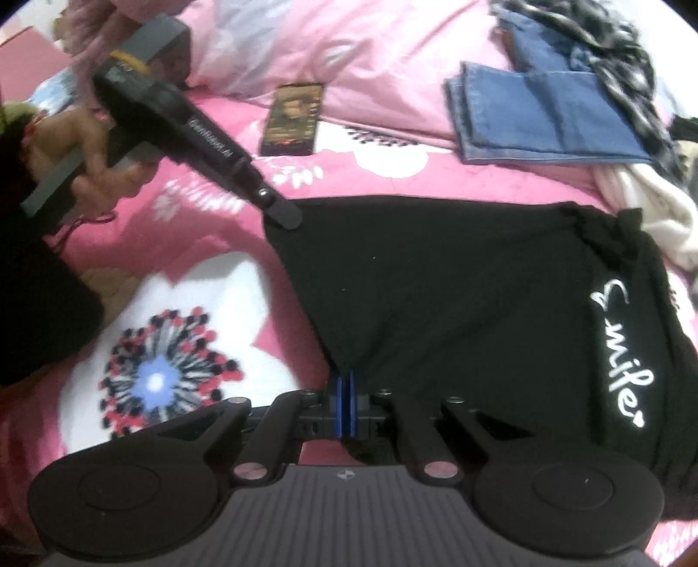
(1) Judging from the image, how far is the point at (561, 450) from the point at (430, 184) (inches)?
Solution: 13.5in
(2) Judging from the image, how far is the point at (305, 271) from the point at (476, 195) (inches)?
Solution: 9.3in
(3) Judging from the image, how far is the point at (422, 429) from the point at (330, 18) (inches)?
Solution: 20.9in
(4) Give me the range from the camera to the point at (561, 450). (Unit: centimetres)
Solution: 5.3cm
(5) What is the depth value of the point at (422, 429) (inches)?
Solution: 3.0in
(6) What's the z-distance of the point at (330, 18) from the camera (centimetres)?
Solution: 35.2cm
